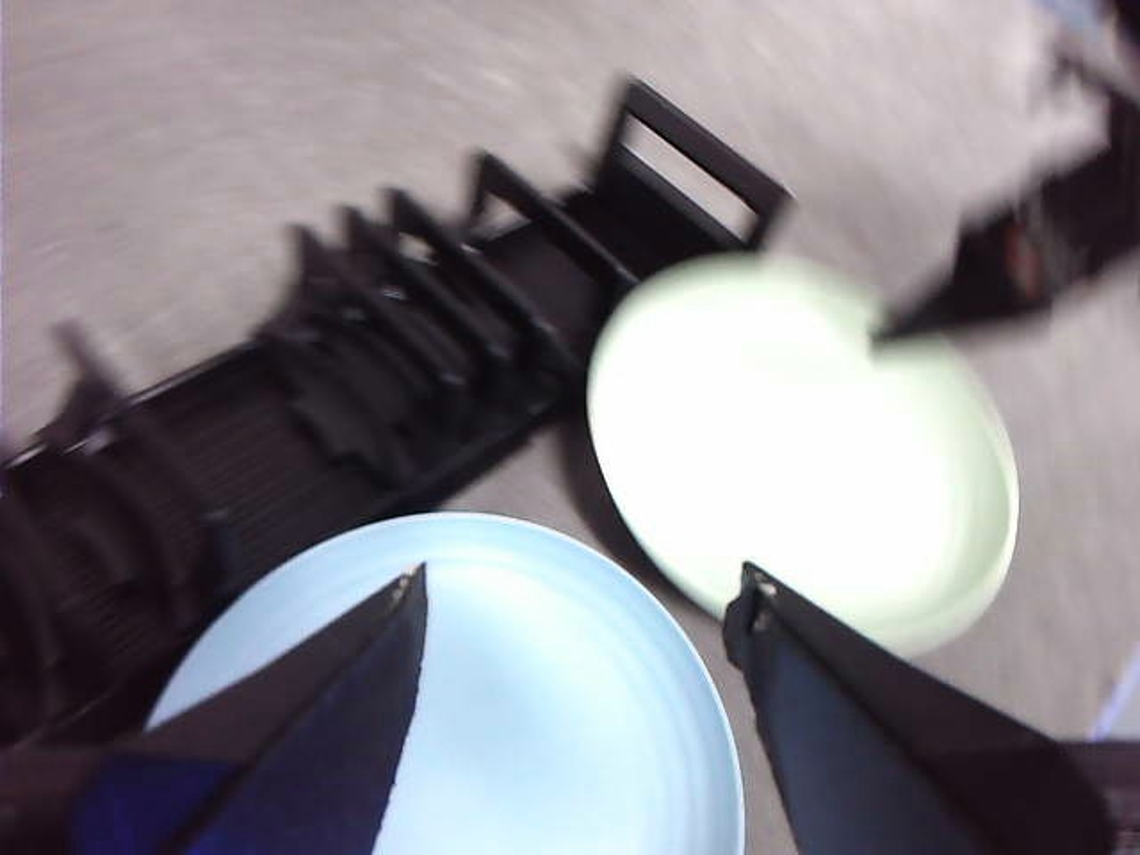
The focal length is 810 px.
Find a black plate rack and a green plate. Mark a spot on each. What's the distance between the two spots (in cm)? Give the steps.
Black plate rack: pixel (357, 410), depth ≈ 36.1 cm
Green plate: pixel (804, 447), depth ≈ 40.6 cm
Gap in the image plane ≈ 21.3 cm
Depth gap = 40.6 − 36.1 = 4.5 cm
Total distance = √(gap in the image plane² + depth gap²) = √(21.3² + 4.5²) = 21.8 cm
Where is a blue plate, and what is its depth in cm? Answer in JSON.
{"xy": [515, 695], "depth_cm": 32.0}
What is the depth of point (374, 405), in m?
0.36
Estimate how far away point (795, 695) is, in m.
0.11
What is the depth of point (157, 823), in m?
0.06
